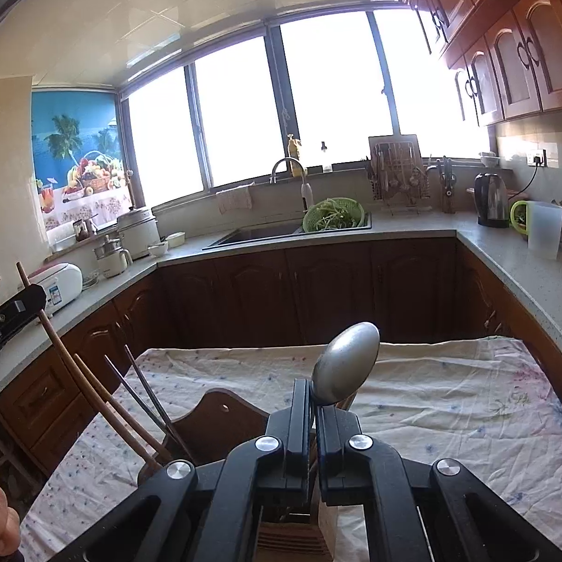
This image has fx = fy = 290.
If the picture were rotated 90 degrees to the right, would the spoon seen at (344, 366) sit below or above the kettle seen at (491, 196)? above
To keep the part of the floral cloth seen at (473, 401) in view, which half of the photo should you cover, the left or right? left
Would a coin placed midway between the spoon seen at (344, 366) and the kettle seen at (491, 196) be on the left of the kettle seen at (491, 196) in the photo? yes
